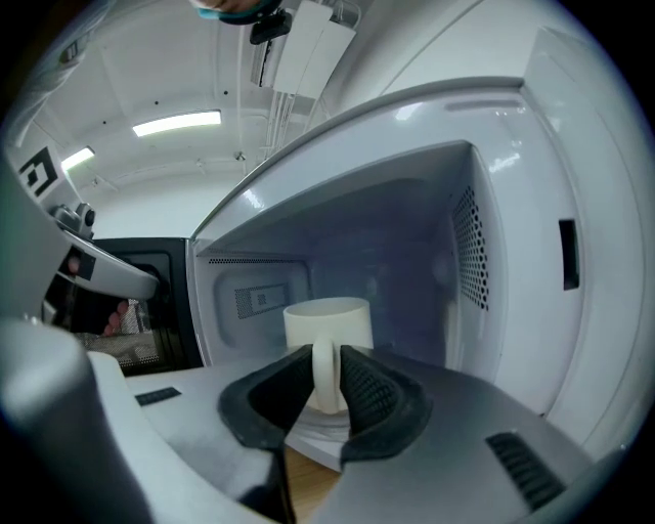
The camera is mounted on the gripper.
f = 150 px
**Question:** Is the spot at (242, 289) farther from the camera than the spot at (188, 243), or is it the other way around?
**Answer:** the spot at (242, 289)

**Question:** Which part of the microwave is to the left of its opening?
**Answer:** Its dark-panelled door is to the left of the opening.

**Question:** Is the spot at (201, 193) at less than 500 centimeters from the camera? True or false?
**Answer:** true

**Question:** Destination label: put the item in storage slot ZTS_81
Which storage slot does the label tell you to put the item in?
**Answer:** Slot ZTS_81

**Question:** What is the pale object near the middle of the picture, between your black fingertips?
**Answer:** It is a cream-white mug with its handle facing you.

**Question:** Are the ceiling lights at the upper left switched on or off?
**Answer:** The ceiling lights are switched on.

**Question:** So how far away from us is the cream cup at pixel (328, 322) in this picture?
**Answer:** 10.8 centimeters

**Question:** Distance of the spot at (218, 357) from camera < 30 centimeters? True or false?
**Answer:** true

